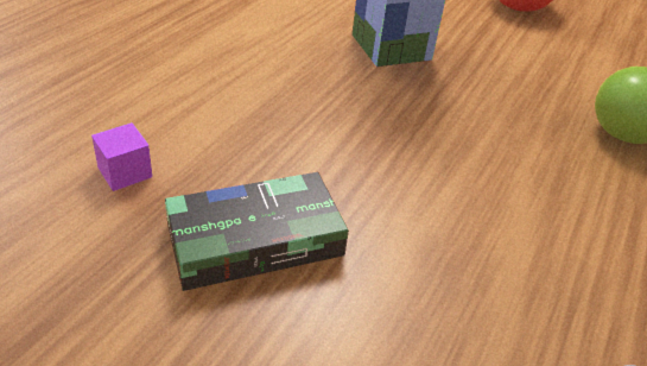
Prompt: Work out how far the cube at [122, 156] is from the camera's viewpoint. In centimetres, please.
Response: ~45.3 cm.

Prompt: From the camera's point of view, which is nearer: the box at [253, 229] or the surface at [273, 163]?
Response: The box at [253, 229].

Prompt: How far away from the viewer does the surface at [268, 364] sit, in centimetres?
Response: ~37.1 cm.

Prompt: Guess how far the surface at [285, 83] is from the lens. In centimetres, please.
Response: ~59.6 cm.

